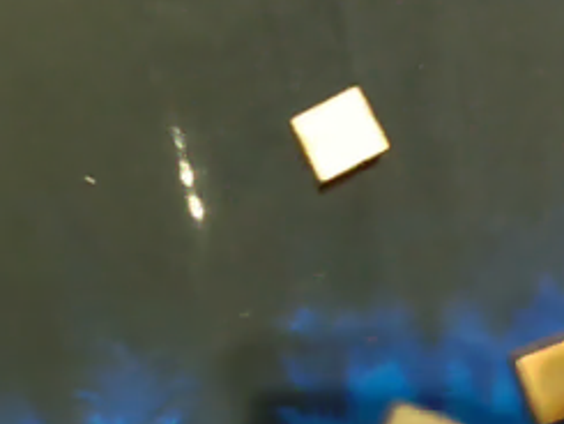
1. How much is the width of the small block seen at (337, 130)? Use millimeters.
33 mm
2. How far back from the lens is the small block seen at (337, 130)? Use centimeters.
44.1 cm
